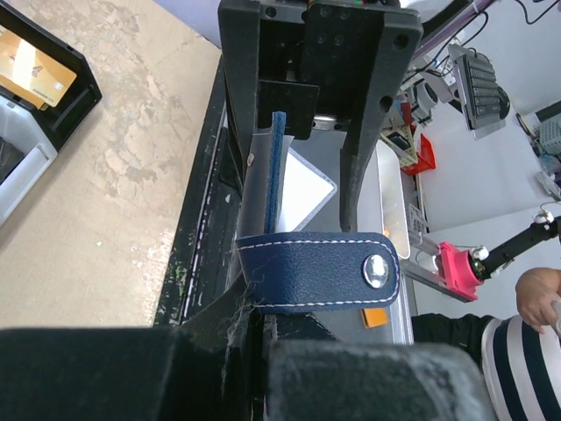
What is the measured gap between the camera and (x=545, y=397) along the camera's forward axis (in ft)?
2.692

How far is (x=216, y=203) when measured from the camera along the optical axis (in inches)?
23.66

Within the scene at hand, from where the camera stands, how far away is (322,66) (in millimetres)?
205

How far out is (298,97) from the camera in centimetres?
22.0

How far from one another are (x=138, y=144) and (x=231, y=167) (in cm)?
17.4

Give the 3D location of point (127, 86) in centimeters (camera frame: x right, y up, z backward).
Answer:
(-26.6, 21.5, -57.2)

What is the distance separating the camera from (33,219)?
40.9 centimetres

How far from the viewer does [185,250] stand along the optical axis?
0.533 metres

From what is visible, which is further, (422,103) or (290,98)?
(422,103)

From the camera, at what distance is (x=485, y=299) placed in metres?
2.198

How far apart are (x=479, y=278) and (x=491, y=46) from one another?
2.201 meters

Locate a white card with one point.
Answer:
[304, 188]

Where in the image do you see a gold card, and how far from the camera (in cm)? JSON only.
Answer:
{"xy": [35, 74], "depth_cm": 43.5}

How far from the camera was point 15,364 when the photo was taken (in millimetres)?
30

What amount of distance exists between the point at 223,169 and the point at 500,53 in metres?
2.726

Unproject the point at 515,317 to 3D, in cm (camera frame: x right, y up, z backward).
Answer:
(74.3, -33.3, -108.4)

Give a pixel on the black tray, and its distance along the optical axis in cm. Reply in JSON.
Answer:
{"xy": [74, 105], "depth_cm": 45.0}

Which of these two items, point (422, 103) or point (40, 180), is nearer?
point (40, 180)

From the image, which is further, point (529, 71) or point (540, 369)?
point (529, 71)
